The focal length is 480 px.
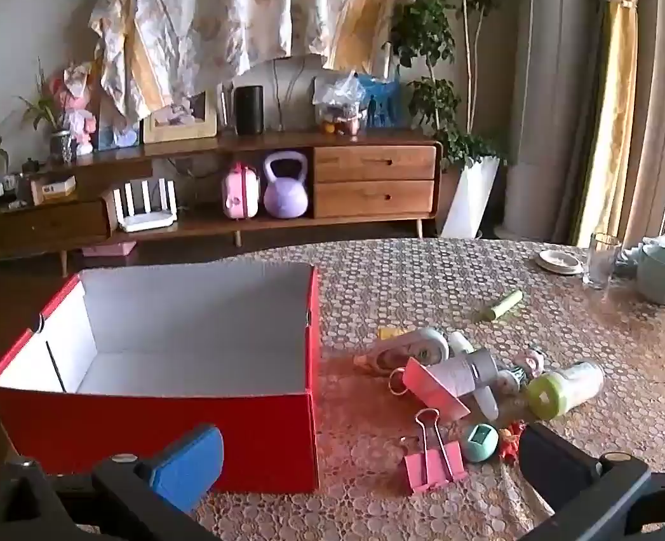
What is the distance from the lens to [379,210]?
1.94 meters

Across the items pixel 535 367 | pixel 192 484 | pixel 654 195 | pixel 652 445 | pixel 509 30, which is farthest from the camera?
pixel 509 30

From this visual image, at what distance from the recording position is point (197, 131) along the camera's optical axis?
1.96m

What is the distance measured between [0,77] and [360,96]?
170.0 cm

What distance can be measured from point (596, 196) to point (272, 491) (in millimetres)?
1839

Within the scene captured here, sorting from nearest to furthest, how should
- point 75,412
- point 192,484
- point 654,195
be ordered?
point 192,484 < point 75,412 < point 654,195

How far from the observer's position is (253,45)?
1.80 metres

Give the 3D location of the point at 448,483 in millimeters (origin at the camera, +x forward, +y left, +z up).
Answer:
(357, -95, -175)

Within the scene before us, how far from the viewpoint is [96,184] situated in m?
1.80

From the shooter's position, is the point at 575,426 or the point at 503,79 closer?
the point at 575,426

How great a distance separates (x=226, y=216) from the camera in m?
1.89

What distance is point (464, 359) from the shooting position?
17.20 inches

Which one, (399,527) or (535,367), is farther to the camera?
(535,367)

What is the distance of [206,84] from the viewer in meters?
1.85

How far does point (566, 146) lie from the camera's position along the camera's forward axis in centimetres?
181.4

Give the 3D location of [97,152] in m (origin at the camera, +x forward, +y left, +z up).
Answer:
(1.867, 1.034, 0.530)

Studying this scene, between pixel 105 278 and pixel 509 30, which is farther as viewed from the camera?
pixel 509 30

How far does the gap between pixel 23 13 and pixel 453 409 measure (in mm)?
2349

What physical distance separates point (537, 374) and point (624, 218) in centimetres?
170.9

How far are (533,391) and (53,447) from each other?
442 millimetres

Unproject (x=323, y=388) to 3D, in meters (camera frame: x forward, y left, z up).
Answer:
(0.478, 0.010, -0.120)

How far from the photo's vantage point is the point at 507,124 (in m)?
2.02

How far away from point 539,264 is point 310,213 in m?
1.27
